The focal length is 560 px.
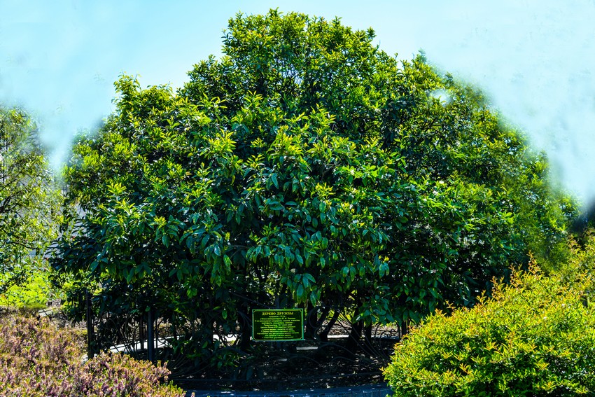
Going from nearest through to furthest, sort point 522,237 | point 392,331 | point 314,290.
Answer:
1. point 314,290
2. point 522,237
3. point 392,331

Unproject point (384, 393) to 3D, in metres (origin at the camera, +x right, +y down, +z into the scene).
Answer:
(1.04, 2.33, 6.71)

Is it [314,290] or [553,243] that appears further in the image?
[553,243]

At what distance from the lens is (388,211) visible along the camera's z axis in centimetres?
707

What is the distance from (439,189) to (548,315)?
2.73m

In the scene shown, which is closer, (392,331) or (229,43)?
(229,43)

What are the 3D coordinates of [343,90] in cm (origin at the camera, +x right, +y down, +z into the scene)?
(65, -152, 793)

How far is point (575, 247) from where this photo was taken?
9.80 metres

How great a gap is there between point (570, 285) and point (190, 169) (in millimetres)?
5148

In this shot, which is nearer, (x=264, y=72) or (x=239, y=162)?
(x=239, y=162)

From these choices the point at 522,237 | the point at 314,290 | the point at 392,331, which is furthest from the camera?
the point at 392,331

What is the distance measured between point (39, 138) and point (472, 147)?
25.9 ft

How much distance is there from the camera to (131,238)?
648 cm

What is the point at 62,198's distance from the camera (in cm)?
1037

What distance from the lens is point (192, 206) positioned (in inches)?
256

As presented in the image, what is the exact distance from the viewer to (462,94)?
862 centimetres

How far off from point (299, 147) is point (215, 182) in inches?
43.3

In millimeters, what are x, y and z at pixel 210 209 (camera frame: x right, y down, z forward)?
(-984, 126, 6336)

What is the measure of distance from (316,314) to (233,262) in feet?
5.70

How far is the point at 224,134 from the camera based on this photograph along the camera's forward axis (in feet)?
22.9

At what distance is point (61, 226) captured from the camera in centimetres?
834

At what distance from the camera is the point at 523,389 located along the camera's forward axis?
441 centimetres

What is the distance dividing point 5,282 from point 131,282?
442 cm
